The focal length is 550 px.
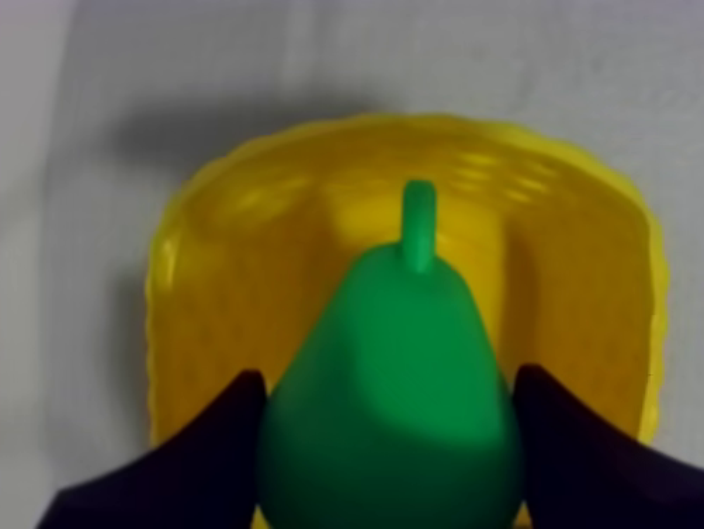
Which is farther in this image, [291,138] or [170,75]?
[170,75]

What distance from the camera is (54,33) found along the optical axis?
1.157 ft

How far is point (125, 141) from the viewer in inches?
13.63

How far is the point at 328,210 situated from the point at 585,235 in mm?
127

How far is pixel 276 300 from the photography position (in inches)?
10.81

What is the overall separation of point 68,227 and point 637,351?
365 mm

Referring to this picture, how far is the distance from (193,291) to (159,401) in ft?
0.162

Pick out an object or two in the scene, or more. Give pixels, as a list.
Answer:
- pear (396, 408)

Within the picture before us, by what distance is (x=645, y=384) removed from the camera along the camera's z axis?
160mm

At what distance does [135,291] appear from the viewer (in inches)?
13.50

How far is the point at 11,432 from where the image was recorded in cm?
33.4

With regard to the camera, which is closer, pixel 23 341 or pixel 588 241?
pixel 588 241

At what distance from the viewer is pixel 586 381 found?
0.649ft

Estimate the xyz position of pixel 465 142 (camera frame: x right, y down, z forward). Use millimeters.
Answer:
(42, -45, 195)

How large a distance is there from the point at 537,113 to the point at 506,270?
0.096 metres

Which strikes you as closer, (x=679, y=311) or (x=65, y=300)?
(x=679, y=311)

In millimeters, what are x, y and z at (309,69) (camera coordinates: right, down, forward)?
(-27, -119, 318)

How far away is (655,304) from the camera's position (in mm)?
159
